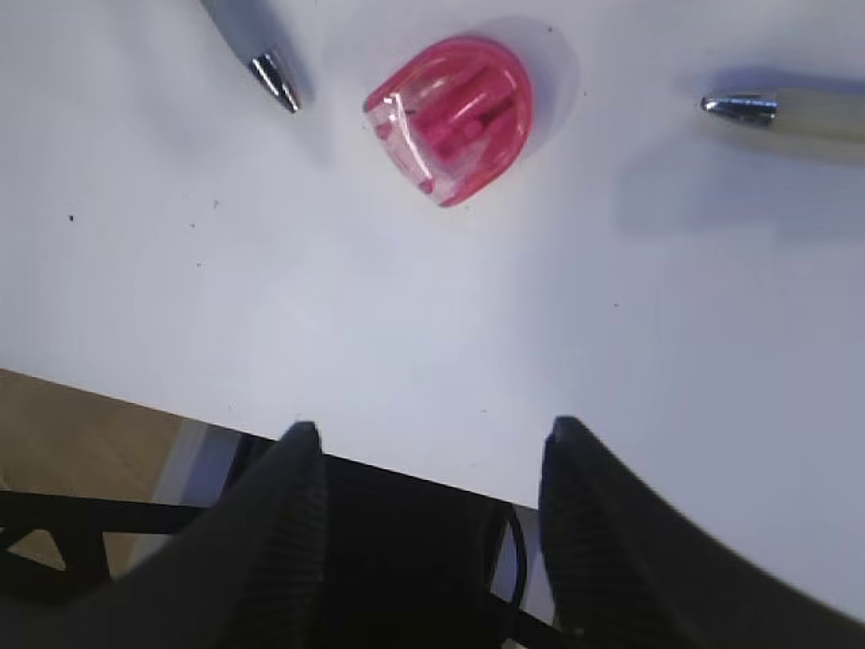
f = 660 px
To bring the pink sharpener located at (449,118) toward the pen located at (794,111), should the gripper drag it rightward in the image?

Yes.

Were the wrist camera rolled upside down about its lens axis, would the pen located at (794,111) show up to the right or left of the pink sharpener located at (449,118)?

Left.

